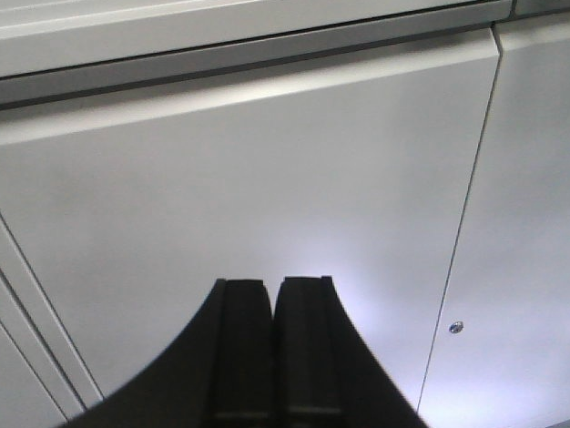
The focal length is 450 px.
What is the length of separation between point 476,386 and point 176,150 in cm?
65.8

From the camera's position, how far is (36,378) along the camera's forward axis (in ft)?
1.619

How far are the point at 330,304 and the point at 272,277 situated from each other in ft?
1.261

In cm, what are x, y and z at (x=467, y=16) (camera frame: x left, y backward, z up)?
(-14.0, -34.5, 15.2)

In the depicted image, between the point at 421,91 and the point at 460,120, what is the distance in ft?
0.186

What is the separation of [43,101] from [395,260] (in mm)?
379

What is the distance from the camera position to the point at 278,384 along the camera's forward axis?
0.074 meters

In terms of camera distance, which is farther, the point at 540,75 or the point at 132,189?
the point at 540,75

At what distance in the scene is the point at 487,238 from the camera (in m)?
0.527

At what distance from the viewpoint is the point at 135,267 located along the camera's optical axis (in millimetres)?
422

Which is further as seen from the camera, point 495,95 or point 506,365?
point 506,365

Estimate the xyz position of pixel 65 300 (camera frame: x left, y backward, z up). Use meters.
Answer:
(0.209, -0.428, -0.082)

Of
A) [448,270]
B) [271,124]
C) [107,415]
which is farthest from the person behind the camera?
[448,270]

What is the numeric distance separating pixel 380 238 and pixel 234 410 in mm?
427

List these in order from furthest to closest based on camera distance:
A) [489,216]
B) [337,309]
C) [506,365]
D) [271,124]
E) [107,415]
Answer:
[506,365], [489,216], [271,124], [337,309], [107,415]

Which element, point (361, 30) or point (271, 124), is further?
point (271, 124)

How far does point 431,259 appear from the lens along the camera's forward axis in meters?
0.525

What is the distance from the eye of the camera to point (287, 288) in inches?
3.97

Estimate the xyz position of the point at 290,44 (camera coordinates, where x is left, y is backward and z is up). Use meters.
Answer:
(-0.004, -0.319, 0.122)

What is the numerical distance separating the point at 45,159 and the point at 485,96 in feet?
1.207

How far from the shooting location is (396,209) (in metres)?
0.461

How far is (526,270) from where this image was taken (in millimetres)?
588

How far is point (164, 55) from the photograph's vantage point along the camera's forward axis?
0.301 metres
